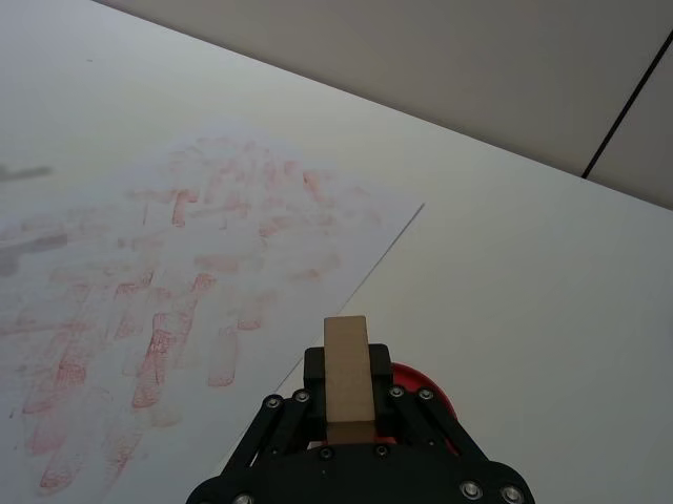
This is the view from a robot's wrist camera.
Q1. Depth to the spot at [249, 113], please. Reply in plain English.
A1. The depth of the spot at [249, 113] is 40 centimeters.

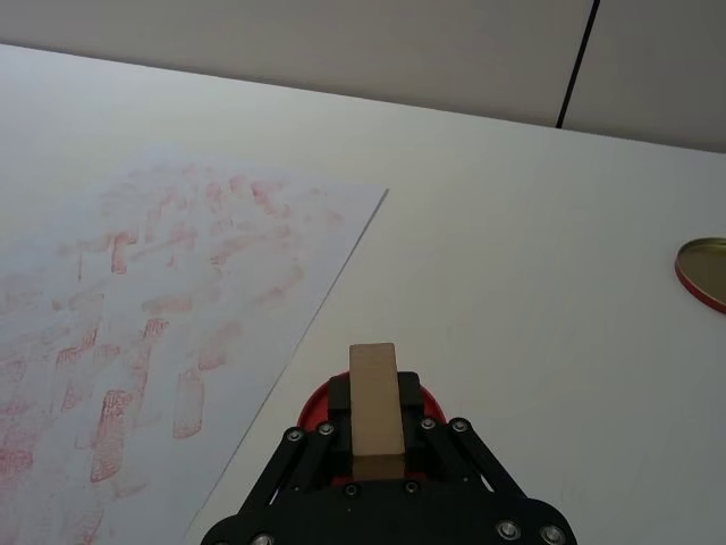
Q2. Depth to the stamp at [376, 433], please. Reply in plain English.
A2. The depth of the stamp at [376, 433] is 15 centimeters.

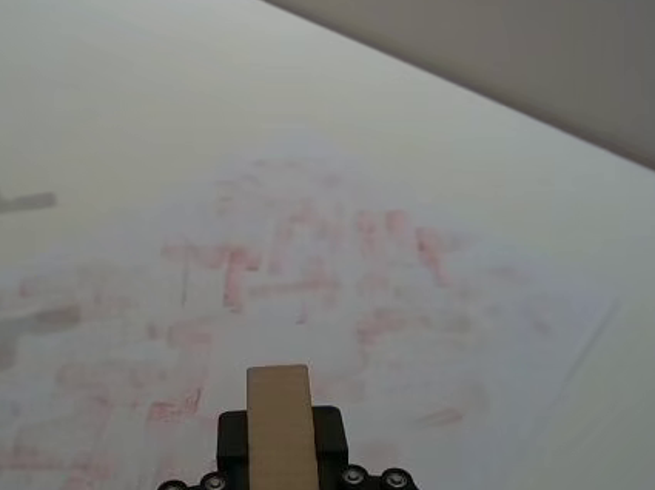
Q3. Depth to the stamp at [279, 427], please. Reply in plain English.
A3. The depth of the stamp at [279, 427] is 16 centimeters.

